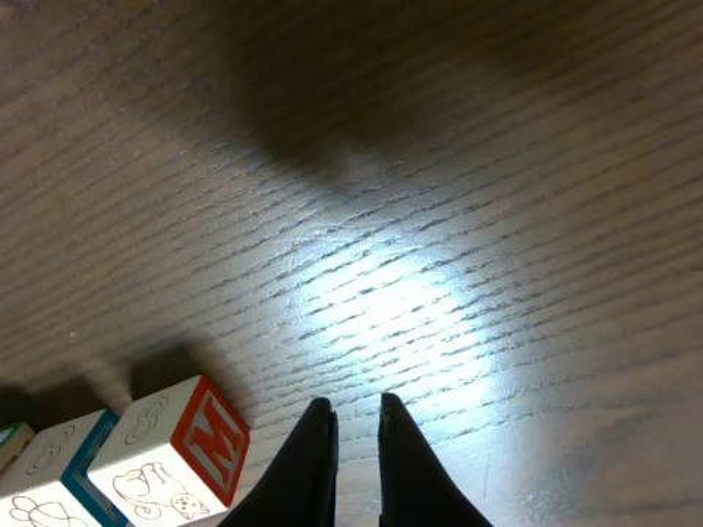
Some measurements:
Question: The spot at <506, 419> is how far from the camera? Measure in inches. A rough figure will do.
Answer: 6 in

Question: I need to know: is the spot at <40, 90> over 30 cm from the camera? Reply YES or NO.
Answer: NO

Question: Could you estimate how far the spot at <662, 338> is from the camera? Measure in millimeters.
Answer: 141 mm

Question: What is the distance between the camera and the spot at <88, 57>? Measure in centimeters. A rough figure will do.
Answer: 11 cm

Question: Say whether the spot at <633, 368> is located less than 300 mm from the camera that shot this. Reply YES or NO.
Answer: YES

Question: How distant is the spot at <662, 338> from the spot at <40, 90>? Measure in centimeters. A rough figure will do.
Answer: 18 cm

